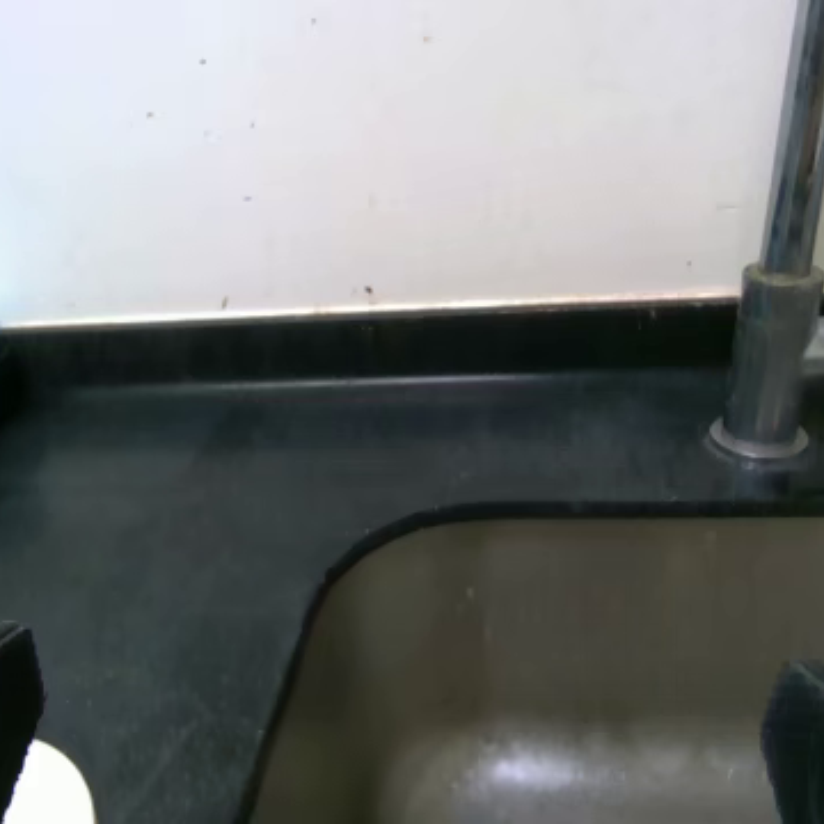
<question>Current distance from fingertips to the faucet (centimetres)?</question>
<answer>34.2 cm</answer>
